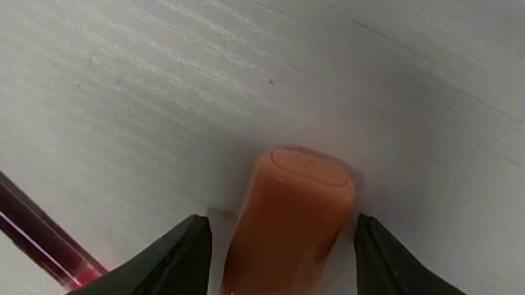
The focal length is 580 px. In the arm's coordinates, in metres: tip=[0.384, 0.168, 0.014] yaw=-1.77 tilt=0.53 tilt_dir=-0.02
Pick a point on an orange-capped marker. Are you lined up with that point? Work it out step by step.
Orange-capped marker: at (298, 205)
Spot straight below the gripper: (282, 230)
Gap right in the picture ≈ 0.006 m
Gap up in the picture ≈ 0.012 m
Picture right, in the arm's axes = (cos(yaw), sin(yaw)) = (cos(-1.77), sin(-1.77)) = (-0.198, -0.980)
Picture up, in the arm's axes = (-sin(yaw), cos(yaw)) = (0.980, -0.198)
Move = gap right · picture right + gap up · picture up = 0.006 · (-0.198, -0.980) + 0.012 · (0.980, -0.198) = (0.011, -0.008) m
New position = tip + move = (0.384, 0.168) + (0.011, -0.008) = (0.395, 0.160) m
Distance to move = √(0.011² + (-0.008)²) = 0.014 m
Lined up (within 0.02 m)? 0.014 < 0.02, so yes
